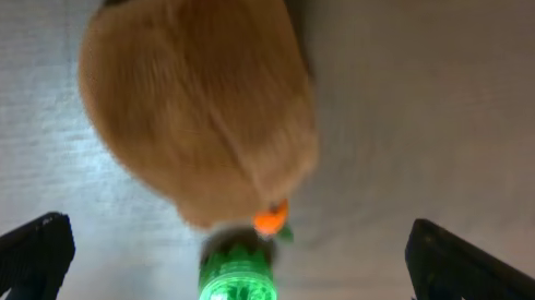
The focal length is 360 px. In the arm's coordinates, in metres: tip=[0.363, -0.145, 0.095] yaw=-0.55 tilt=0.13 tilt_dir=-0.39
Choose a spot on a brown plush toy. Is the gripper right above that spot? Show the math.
Brown plush toy: pixel (198, 94)
Spot straight below the gripper: (225, 190)
Gap right in the image ≈ -0.007 m
Gap up in the image ≈ 0.033 m
Image right, in the arm's axes = (cos(yaw), sin(yaw)) = (cos(-0.55), sin(-0.55)) = (0.853, -0.523)
Image up, in the arm's axes = (-sin(yaw), cos(yaw)) = (0.523, 0.853)
Move = gap right × image right + gap up × image up = -0.007 × (0.853, -0.523) + 0.033 × (0.523, 0.853) = (0.011, 0.032) m
Target = tip + move = (0.363, -0.145) + (0.011, 0.032) = (0.374, -0.113) m
Distance to move = √(0.011² + 0.032²) = 0.034 m
Lined up (within 0.02 m)? 0.034 ≥ 0.02, so no
